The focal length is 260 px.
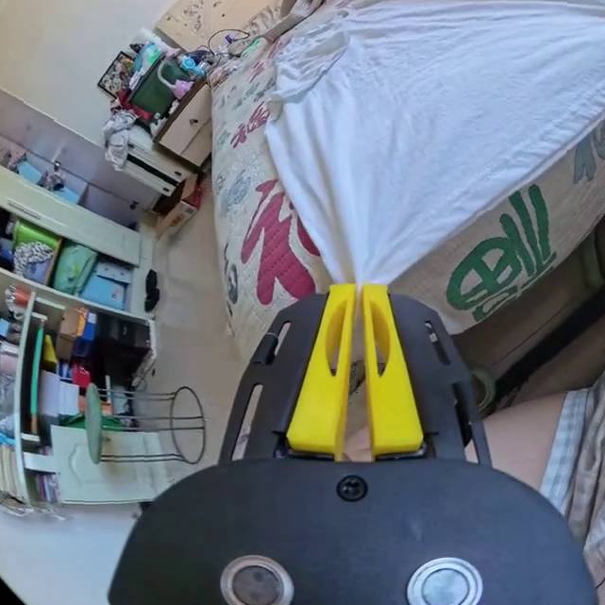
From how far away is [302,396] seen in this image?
0.07 m

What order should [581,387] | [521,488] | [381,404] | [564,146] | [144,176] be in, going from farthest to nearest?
[144,176] → [581,387] → [564,146] → [381,404] → [521,488]

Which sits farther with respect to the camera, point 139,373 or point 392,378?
point 139,373

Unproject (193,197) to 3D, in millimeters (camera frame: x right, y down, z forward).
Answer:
(-740, -657, 1601)

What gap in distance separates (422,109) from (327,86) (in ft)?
0.67

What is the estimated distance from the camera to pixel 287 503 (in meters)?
0.05

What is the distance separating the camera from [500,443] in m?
0.20

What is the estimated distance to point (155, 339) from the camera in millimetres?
1618

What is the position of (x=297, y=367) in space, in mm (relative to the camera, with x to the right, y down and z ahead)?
(-2, 21, 83)

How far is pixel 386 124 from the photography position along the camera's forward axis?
0.649ft

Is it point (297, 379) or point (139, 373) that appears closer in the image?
point (297, 379)

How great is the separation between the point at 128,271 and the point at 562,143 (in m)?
2.34

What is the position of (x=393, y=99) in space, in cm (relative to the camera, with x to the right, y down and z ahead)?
(8.2, -20.4, 20.5)

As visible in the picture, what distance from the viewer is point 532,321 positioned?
0.39m

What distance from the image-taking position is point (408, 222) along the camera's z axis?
16.7 cm

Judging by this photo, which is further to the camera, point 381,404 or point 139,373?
point 139,373

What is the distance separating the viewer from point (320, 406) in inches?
2.84

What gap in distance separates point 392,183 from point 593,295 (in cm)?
48.9

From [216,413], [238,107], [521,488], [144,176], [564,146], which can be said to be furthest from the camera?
[144,176]

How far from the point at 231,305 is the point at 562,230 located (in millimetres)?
357

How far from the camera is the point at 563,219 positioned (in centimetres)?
16.2

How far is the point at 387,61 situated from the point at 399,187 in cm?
22.8

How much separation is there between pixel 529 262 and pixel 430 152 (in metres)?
0.14
